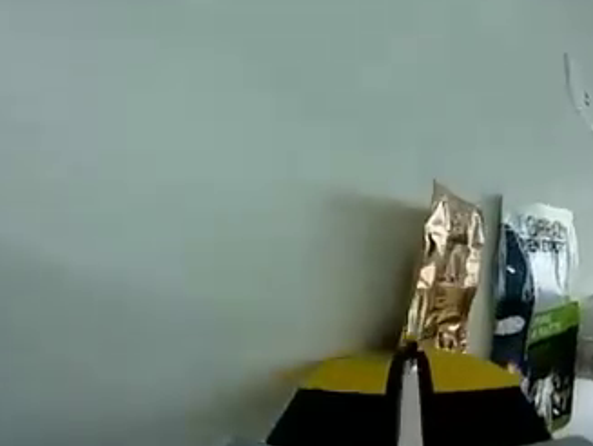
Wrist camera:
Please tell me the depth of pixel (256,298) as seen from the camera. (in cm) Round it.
I'd say 10cm.
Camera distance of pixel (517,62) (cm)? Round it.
It's about 18cm away.
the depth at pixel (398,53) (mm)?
Maybe 128mm.
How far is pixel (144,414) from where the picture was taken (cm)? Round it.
Close to 8cm.
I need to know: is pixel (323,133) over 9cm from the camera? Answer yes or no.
yes
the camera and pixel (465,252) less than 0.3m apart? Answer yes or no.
yes
